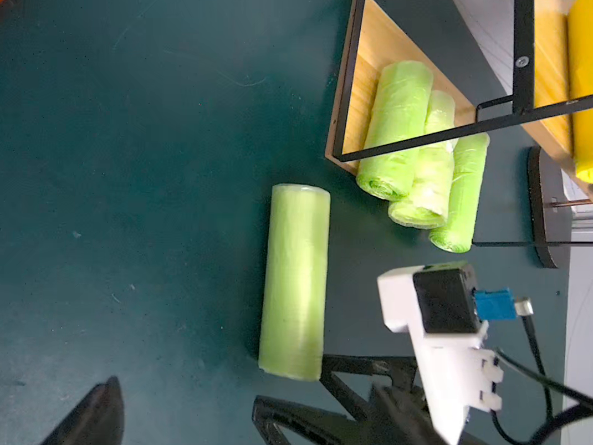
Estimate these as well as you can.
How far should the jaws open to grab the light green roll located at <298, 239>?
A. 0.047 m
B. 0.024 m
A. 0.047 m
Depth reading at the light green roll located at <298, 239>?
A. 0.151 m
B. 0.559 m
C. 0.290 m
C. 0.290 m
